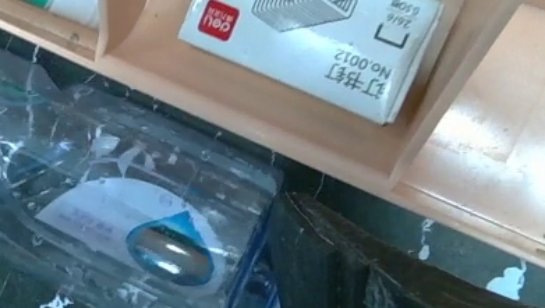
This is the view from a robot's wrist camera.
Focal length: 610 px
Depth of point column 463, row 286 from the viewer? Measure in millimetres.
96
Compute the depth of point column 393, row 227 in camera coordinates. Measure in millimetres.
190
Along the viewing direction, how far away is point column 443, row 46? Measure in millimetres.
152
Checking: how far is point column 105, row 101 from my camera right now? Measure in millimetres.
194
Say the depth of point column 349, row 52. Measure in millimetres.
146
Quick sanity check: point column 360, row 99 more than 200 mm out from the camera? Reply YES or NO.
NO.
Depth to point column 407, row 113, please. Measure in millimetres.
153
